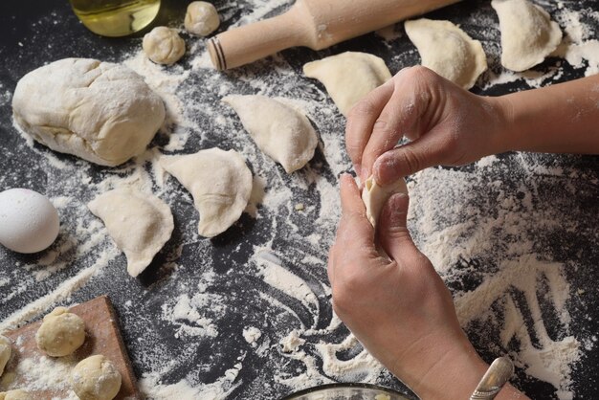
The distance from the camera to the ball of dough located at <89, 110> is 102.2 cm.
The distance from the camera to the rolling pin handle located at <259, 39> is 107.7 cm.
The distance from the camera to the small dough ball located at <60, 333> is 94.1 cm.
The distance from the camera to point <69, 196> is 104.1 cm.
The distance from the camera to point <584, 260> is 99.0 cm.
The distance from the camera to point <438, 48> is 107.7 cm.
